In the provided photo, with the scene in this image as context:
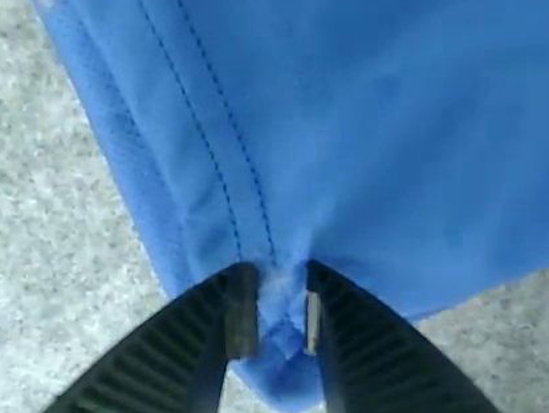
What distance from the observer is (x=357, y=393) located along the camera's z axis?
8.6cm

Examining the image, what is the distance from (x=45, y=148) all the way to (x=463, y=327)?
4.15 inches

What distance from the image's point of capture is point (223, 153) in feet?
0.358

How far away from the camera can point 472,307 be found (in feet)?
0.486

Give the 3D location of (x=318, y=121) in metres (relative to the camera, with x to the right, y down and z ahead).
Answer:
(0.008, -0.015, 0.108)

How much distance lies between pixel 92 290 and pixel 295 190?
0.055m

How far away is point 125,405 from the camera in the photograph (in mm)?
85

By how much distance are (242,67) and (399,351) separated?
0.053 metres

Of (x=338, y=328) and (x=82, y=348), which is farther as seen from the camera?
(x=82, y=348)

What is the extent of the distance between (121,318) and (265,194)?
2.09 inches

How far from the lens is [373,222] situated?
12.2 centimetres

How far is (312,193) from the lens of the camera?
116 millimetres

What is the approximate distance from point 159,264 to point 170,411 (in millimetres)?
45

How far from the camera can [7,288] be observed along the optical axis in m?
0.134

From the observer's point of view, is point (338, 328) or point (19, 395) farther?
point (19, 395)

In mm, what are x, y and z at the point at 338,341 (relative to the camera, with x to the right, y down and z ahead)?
(10, 21, 97)

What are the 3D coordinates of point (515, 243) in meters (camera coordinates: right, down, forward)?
(0.051, 0.008, 0.128)

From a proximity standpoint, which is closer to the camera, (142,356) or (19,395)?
(142,356)

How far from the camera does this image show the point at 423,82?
10.8 centimetres

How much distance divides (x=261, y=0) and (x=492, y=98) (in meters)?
0.047

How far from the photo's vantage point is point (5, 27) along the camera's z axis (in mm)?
99
